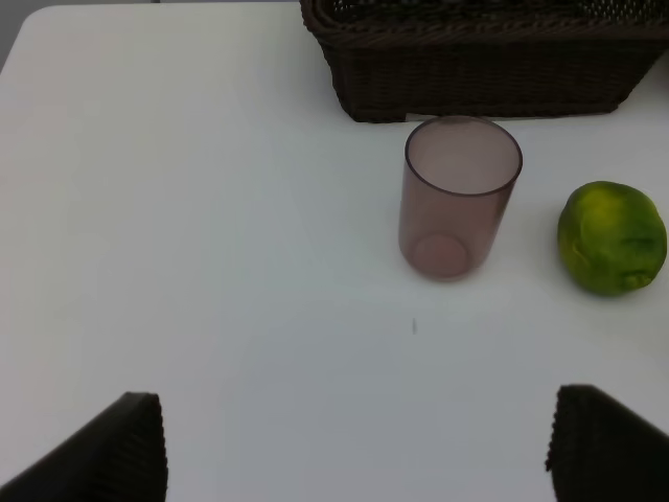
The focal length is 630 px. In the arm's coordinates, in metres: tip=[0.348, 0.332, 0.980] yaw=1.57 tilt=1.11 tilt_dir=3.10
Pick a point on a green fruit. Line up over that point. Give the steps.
Green fruit: at (612, 234)
Going straight down, the gripper lands: below the picture
Error right in the picture ≈ 0.182 m
Error up in the picture ≈ 0.209 m
Picture right, in the arm's axes = (cos(yaw), sin(yaw)) = (cos(1.57), sin(1.57)) = (0.001, 1.000)
Picture up, in the arm's axes = (-sin(yaw), cos(yaw)) = (-1.000, 0.001)
Move = error right · picture right + error up · picture up = 0.182 · (0.001, 1.000) + 0.209 · (-1.000, 0.001) = (-0.209, 0.182) m
New position = tip + move = (0.348, 0.332) + (-0.209, 0.182) = (0.139, 0.514) m
Distance to move = √((-0.209)² + 0.182²) = 0.277 m
Lined up before the move (within 0.02 m)? 0.277 ≥ 0.02, so no
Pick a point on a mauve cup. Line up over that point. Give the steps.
Mauve cup: at (463, 164)
Going straight down, the gripper lands: below the picture
Error right in the picture ≈ 0.087 m
Error up in the picture ≈ 0.240 m
Picture right, in the arm's axes = (cos(yaw), sin(yaw)) = (cos(1.57), sin(1.57)) = (0.001, 1.000)
Picture up, in the arm's axes = (-sin(yaw), cos(yaw)) = (-1.000, 0.001)
Move = error right · picture right + error up · picture up = 0.087 · (0.001, 1.000) + 0.240 · (-1.000, 0.001) = (-0.240, 0.087) m
New position = tip + move = (0.348, 0.332) + (-0.240, 0.087) = (0.108, 0.419) m
Distance to move = √((-0.240)² + 0.087²) = 0.255 m
Lined up before the move (within 0.02 m)? 0.255 ≥ 0.02, so no
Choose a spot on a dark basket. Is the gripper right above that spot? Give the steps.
Dark basket: at (491, 58)
Going straight down, the gripper lands: below the picture
Error right in the picture ≈ 0.122 m
Error up in the picture ≈ 0.354 m
Picture right, in the arm's axes = (cos(yaw), sin(yaw)) = (cos(1.57), sin(1.57)) = (0.001, 1.000)
Picture up, in the arm's axes = (-sin(yaw), cos(yaw)) = (-1.000, 0.001)
Move = error right · picture right + error up · picture up = 0.122 · (0.001, 1.000) + 0.354 · (-1.000, 0.001) = (-0.354, 0.122) m
New position = tip + move = (0.348, 0.332) + (-0.354, 0.122) = (-0.006, 0.454) m
Distance to move = √((-0.354)² + 0.122²) = 0.374 m
Lined up (within 0.02 m)? 0.374 ≥ 0.02, so no
